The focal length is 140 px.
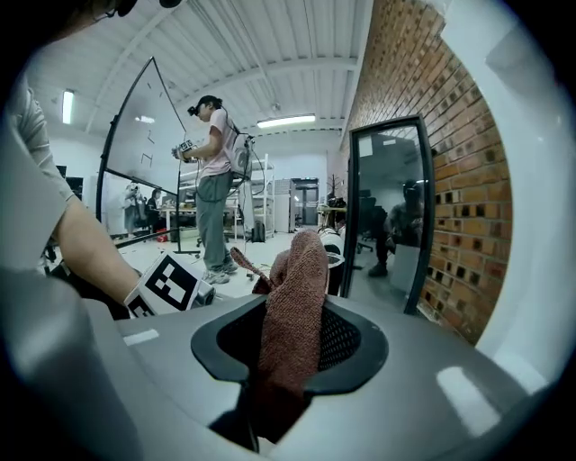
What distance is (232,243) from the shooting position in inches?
96.72

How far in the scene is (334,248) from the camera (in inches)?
42.19

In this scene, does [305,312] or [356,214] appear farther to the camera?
[356,214]

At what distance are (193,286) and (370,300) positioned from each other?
74.2 centimetres

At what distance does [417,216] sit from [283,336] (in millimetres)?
643

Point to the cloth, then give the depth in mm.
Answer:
[292, 305], 83 mm

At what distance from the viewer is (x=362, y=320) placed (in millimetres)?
62

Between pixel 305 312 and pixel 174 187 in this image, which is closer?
pixel 305 312

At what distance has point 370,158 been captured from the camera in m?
0.57

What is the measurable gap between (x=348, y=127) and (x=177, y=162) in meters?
2.97

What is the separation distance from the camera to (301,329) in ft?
0.25

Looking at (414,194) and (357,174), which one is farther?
(357,174)

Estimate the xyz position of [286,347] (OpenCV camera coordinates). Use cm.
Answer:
(-0.3, 8.2, 7.4)

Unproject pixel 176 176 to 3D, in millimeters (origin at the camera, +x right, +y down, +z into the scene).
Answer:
(-1505, -661, 1434)

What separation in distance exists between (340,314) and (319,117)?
12.452 ft

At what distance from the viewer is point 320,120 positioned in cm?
279.2

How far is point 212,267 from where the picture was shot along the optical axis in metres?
1.06

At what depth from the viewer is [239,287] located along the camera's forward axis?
39.41 inches
